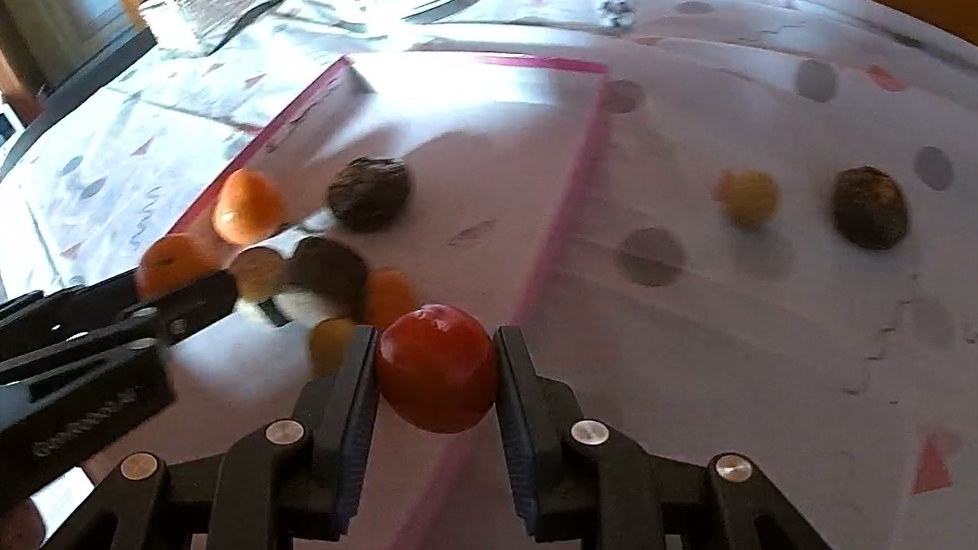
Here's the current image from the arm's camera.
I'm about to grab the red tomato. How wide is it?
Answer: 0.027 metres
